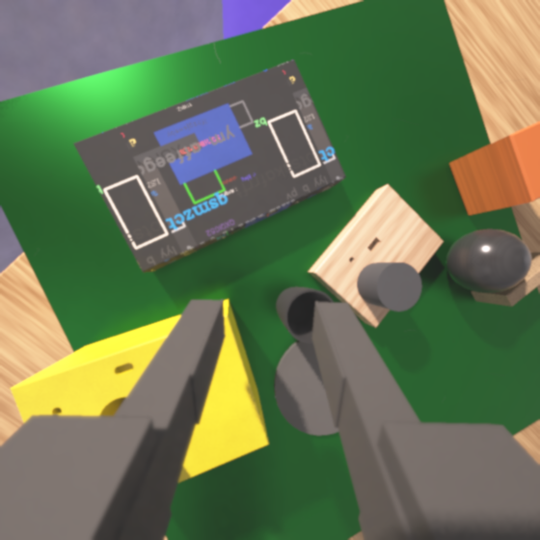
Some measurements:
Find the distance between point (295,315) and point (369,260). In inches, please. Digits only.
2.9
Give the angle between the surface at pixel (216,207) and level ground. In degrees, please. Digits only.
0
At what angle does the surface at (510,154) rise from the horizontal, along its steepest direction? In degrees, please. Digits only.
89
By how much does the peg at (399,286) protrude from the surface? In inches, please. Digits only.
1.1
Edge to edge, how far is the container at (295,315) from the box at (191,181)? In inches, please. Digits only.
2.3
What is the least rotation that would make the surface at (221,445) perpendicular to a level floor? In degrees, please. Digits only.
90
